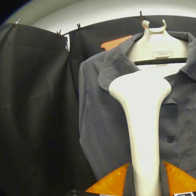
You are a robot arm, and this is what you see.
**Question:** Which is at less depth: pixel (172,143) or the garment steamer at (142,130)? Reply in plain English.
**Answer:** Pixel (172,143) and the garment steamer at (142,130) differ in depth, and the closer of them is the garment steamer at (142,130).

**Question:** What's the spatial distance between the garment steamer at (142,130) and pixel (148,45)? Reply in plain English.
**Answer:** The distance of the garment steamer at (142,130) from pixel (148,45) is about 231 mm.

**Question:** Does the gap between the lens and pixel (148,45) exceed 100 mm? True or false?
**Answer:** true

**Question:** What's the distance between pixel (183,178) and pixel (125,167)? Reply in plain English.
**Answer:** The segment joining pixel (183,178) and pixel (125,167) has a length of 64 mm.

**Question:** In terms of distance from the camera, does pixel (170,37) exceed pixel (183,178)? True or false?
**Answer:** true

